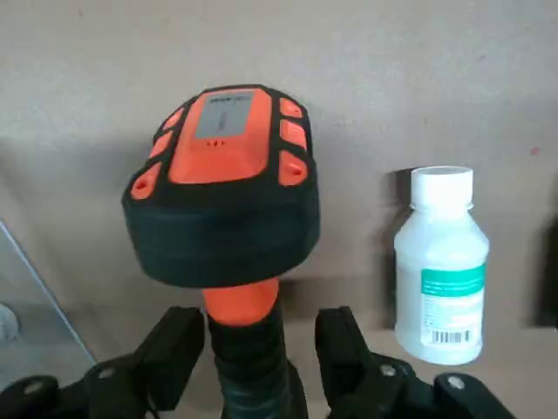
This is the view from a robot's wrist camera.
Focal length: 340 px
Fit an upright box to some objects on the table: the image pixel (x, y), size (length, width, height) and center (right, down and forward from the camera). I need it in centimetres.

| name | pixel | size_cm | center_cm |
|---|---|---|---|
| black object | [256, 229] | [6.4, 6.0, 9.6] | [-1.7, -1.9, 14.0] |
| white plastic bottle | [442, 253] | [9.7, 3.9, 4.4] | [8.2, 2.7, 17.9] |

